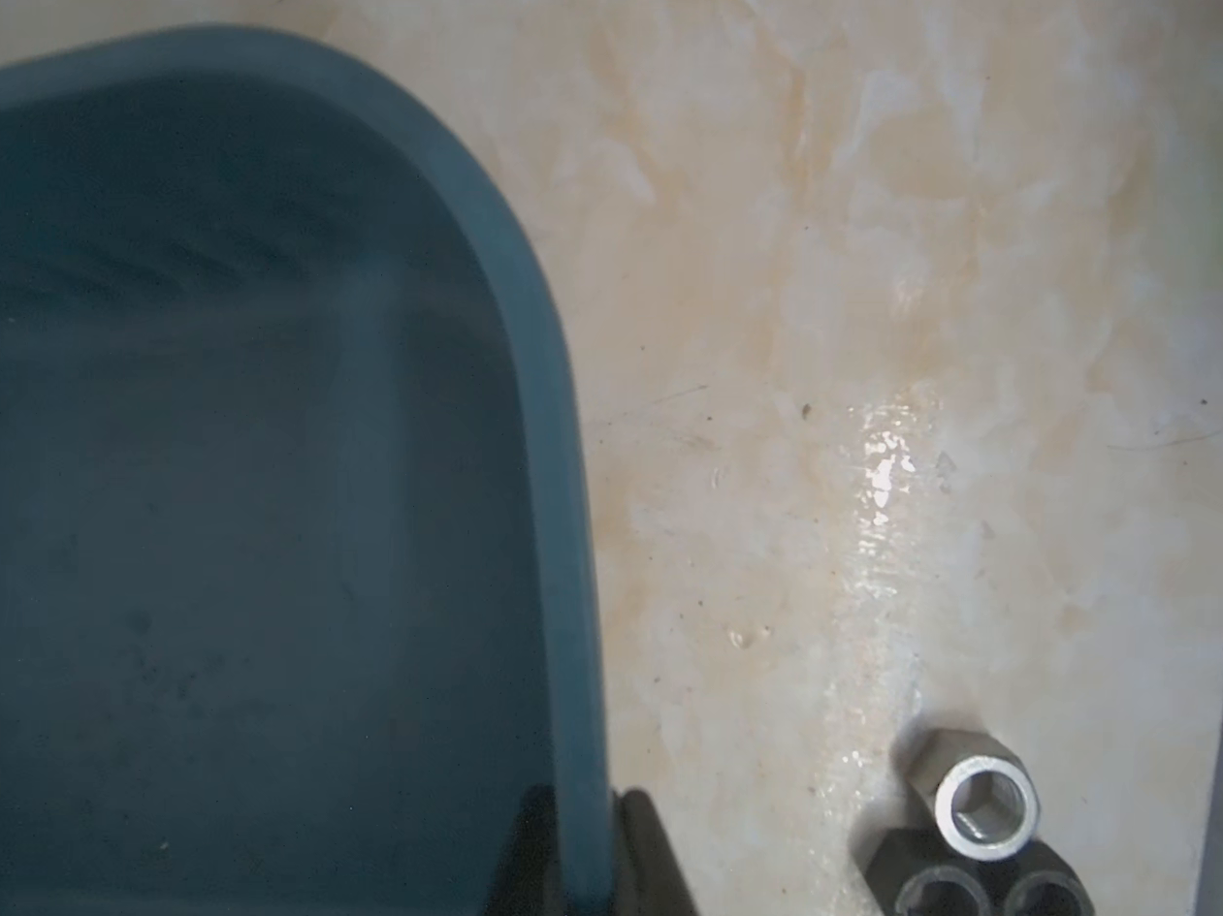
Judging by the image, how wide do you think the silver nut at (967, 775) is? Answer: 2.4cm
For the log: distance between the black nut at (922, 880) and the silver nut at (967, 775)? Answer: 2.5cm
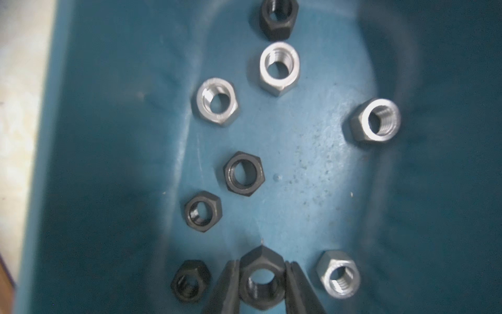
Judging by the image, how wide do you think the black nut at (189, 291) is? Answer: 2.1cm
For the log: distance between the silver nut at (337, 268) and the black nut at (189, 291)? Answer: 9.8cm
